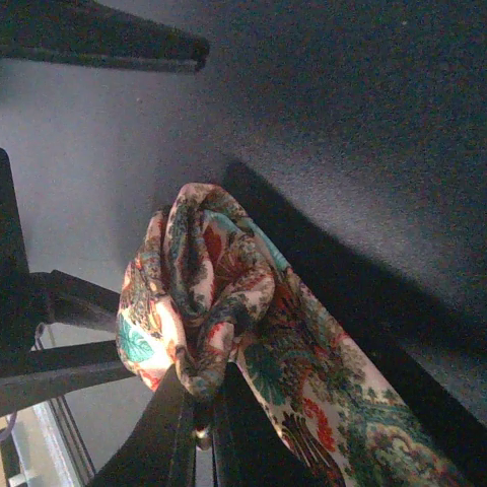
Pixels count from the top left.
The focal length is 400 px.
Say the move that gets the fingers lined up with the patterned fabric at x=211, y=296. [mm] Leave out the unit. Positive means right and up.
+1, +23
